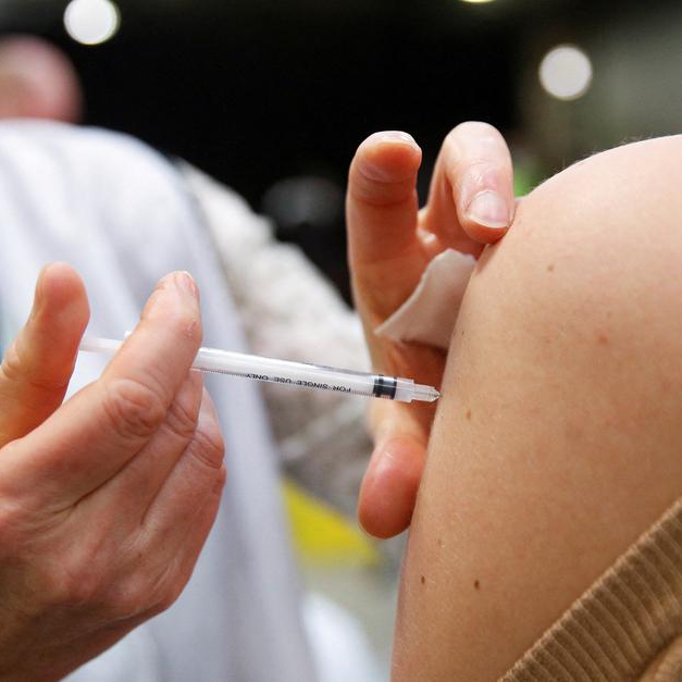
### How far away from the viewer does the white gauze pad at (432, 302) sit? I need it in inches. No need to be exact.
13 in.

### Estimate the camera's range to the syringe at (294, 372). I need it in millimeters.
343 mm.

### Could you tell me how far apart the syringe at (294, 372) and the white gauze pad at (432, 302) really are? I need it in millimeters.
46 mm.

